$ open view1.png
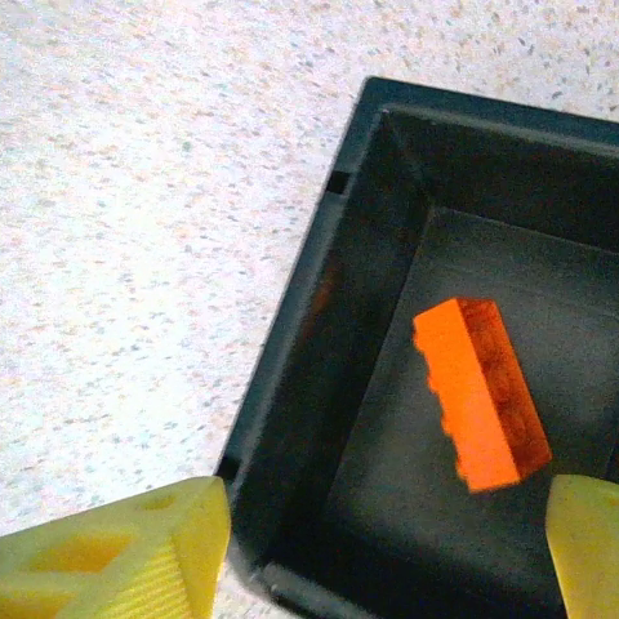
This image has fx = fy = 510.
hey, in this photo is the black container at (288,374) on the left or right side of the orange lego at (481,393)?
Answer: left
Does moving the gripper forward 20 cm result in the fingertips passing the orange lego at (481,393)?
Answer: yes
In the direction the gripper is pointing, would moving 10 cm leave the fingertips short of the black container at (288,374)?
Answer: no
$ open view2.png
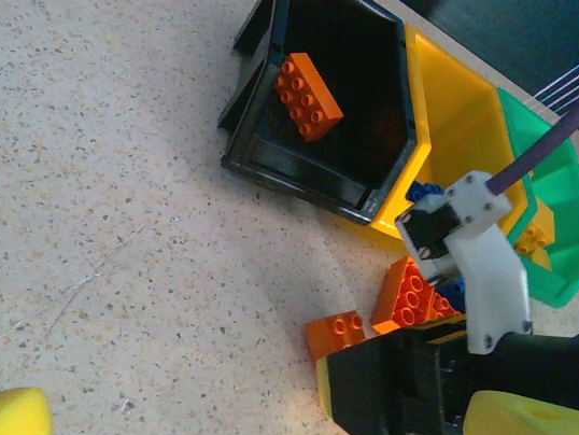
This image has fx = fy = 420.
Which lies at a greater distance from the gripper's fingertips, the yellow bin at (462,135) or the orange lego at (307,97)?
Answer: the yellow bin
